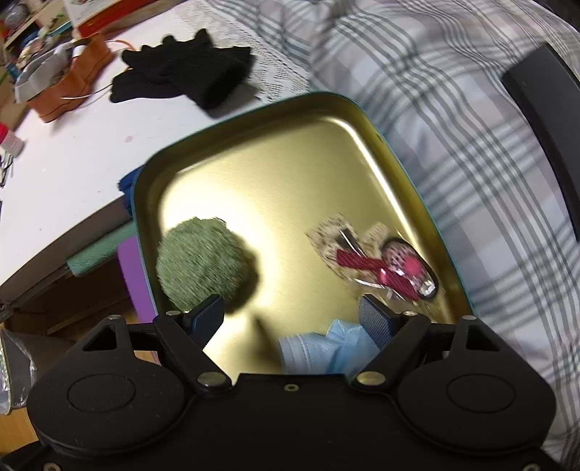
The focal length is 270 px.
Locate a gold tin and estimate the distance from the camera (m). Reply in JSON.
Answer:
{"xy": [381, 144], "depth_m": 0.198}

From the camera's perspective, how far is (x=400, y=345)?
0.07 metres

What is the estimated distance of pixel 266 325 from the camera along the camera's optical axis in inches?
7.35

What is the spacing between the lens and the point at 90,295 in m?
0.46

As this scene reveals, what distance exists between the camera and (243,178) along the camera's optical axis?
8.59 inches

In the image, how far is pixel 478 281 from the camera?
0.16 metres

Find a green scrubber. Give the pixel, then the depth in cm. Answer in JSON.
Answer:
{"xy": [203, 264], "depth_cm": 15.6}

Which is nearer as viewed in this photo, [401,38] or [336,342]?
[336,342]

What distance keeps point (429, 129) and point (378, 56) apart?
0.263ft

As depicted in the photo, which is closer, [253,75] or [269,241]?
[269,241]

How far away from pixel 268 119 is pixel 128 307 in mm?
481

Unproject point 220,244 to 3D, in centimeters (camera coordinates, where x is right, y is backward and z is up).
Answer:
(-4.5, -16.3, -0.5)

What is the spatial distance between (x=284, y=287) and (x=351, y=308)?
0.05 meters

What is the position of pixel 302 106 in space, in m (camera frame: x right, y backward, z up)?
(0.009, -0.213, 0.112)

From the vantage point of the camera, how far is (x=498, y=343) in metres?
0.06

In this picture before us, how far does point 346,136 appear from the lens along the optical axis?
0.735 feet

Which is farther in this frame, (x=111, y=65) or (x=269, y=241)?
(x=111, y=65)

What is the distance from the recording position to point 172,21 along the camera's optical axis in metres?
0.34

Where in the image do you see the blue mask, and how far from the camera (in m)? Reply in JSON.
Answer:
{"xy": [326, 347], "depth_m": 0.144}

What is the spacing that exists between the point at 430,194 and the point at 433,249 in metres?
0.04
